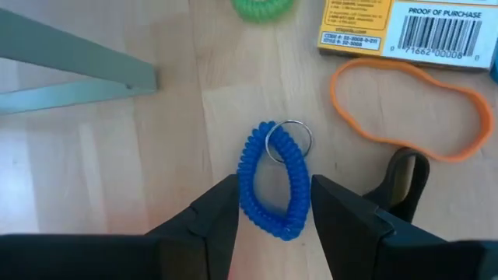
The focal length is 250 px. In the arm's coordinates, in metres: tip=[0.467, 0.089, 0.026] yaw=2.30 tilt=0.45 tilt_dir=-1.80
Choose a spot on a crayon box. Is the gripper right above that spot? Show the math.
Crayon box: pixel (404, 35)
Spot straight below the gripper: (283, 179)
Offset right in the image ≈ 0.056 m
Offset up in the image ≈ 0.067 m
Image right, in the arm's axes = (cos(yaw), sin(yaw)) = (cos(2.30), sin(2.30)) = (-0.666, 0.746)
Image up, in the arm's axes = (-sin(yaw), cos(yaw)) = (-0.746, -0.666)
Move = offset right × image right + offset up × image up = 0.056 × (-0.666, 0.746) + 0.067 × (-0.746, -0.666) = (-0.087, -0.003) m
Target = tip + move = (0.467, 0.089) + (-0.087, -0.003) = (0.380, 0.086) m
Length of the move = √((-0.087)² + (-0.003)²) = 0.087 m
Lined up (within 0.02 m)? 0.087 ≥ 0.02, so no
